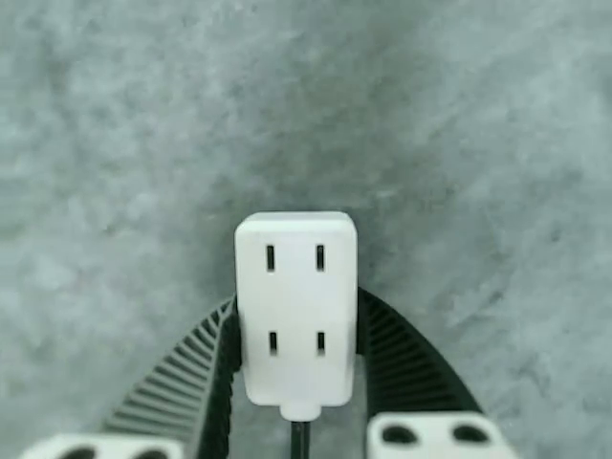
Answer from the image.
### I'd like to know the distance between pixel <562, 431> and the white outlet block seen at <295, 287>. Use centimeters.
9.6 centimeters

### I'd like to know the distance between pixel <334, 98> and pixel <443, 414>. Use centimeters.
6.6 centimeters

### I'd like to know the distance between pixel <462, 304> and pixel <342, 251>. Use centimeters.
4.1 centimeters

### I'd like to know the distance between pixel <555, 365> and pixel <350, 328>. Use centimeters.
6.5 centimeters

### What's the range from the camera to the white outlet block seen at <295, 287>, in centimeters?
9.8 centimeters

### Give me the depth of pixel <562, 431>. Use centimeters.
12.7 centimeters

